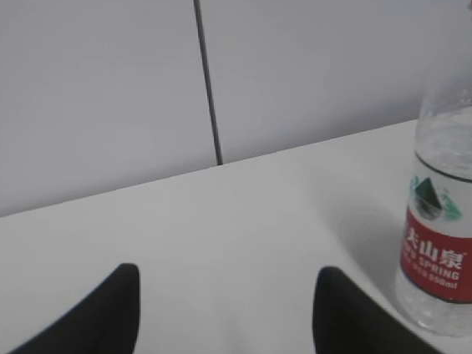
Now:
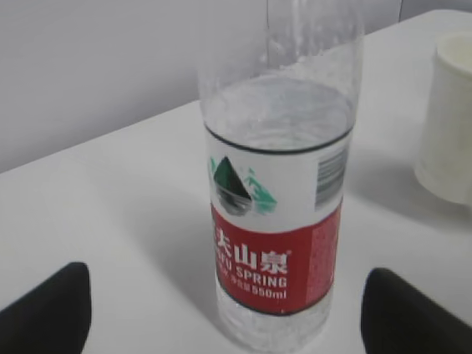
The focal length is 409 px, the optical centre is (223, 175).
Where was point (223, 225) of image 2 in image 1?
[415, 224]
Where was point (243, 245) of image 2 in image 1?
[429, 241]
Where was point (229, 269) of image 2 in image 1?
[413, 258]
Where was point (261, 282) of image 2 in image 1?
[438, 272]
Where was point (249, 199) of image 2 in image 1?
[440, 209]
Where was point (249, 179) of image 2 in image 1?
[443, 195]
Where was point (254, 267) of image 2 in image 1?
[434, 259]
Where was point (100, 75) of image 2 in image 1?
[317, 95]
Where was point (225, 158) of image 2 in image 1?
[428, 178]
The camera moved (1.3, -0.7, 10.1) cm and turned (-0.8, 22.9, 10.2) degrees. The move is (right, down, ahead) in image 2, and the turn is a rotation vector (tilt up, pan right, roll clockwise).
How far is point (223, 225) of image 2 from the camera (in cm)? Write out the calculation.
Same point in image 1: (415, 224)
Lens distortion: small
With the camera's turn undone = (415, 224) rotated by (0.8, -22.9, -10.2) degrees = (244, 196)
Parallax in y = 196 - 225 = -29 px
Pixels from centre = 196 - 175 = 21 px
Depth = (focal length · move down - pixels from centre · move ahead) / parallax = (409 · (-0.7) - 21 · 10.1) / (-29) = (-286.3 - 212.1) / (-29) = -498.4 / (-29) = 17.2 cm
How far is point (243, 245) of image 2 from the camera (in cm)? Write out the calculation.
Same point in image 1: (429, 241)
Lens distortion: small
With the camera's turn undone = (429, 241) rotated by (0.8, -22.9, -10.2) degrees = (258, 209)
Parallax in y = 209 - 245 = -36 px
Pixels from centre = 209 - 175 = 34 px
Depth = (focal length · move down - pixels from centre · move ahead) / parallax = (409 · (-0.7) - 34 · 10.1) / (-36) = (-286.3 - 343.4) / (-36) = -629.7 / (-36) = 17.5 cm
